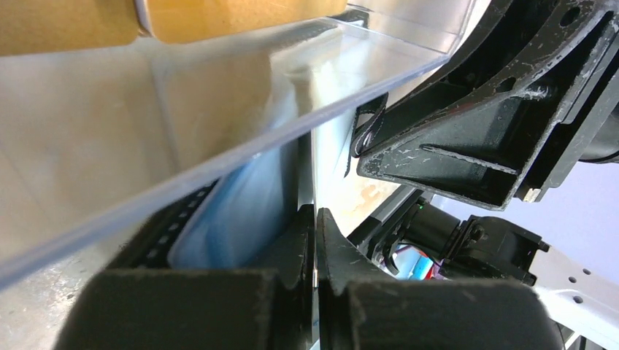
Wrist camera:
which one is more distant the spot at pixel <374, 161> or the spot at pixel <574, 34> Answer: The spot at pixel <374, 161>.
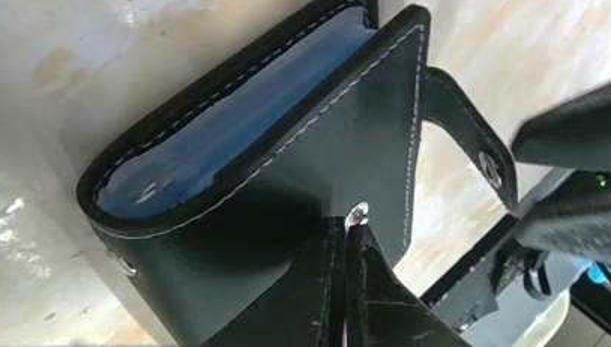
which one is more distant the spot at pixel <86, 24> or the spot at pixel <87, 299> Answer: The spot at pixel <87, 299>.
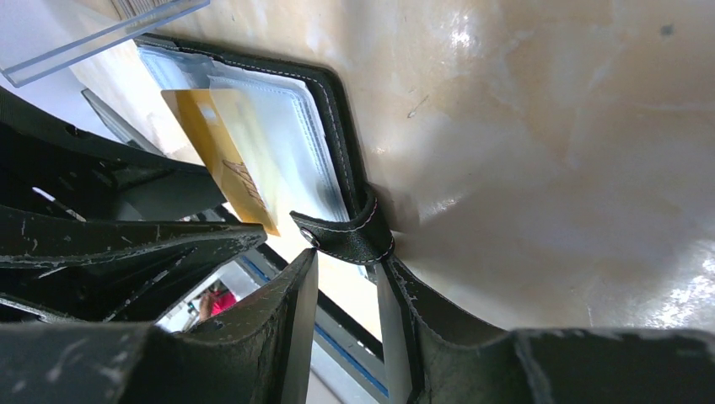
which one is more distant the spot at pixel <288, 287> or the spot at pixel <228, 68> Answer: The spot at pixel <228, 68>.
